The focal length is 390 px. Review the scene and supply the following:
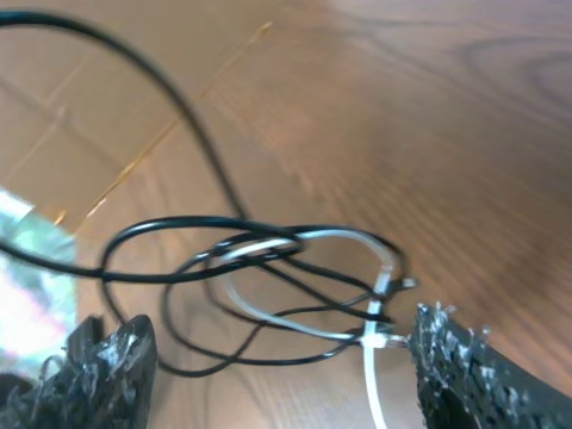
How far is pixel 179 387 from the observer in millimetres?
449

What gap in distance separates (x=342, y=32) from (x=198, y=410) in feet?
1.984

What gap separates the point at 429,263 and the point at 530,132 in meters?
0.155

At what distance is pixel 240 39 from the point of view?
85.1cm

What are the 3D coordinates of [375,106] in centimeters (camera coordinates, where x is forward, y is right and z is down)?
(50.7, 11.7, -14.0)

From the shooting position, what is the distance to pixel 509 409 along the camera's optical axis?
0.060 metres

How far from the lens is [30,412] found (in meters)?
0.058

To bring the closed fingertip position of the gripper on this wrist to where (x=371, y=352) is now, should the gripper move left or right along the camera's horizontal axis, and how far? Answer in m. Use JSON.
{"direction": "right", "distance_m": 0.077}

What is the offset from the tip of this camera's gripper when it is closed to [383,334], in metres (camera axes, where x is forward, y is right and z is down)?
(0.247, 0.088, 0.071)

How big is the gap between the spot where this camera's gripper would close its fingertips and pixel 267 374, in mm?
321

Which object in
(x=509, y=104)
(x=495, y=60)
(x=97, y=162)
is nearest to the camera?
(x=509, y=104)

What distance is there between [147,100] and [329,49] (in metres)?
0.416

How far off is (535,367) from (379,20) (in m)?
0.533

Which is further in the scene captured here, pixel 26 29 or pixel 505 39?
pixel 26 29

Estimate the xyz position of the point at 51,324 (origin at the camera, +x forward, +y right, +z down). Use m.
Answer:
(1.021, -0.634, 0.299)

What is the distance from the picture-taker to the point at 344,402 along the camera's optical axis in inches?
13.01

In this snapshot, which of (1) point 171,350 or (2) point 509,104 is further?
(1) point 171,350

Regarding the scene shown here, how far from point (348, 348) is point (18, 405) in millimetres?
323

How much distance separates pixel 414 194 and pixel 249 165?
11.29 inches

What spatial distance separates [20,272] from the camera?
2.992ft

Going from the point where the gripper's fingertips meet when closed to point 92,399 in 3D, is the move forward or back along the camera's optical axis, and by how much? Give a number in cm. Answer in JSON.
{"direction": "back", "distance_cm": 2.7}

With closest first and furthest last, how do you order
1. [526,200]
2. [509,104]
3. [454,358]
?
1. [454,358]
2. [526,200]
3. [509,104]

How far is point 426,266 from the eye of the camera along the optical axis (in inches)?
13.89

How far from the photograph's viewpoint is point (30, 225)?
2.831 ft

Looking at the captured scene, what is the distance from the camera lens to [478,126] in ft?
1.308

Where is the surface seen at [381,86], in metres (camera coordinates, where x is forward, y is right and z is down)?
(0.521, 0.128, -0.172)

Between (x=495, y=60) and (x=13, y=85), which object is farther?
(x=13, y=85)
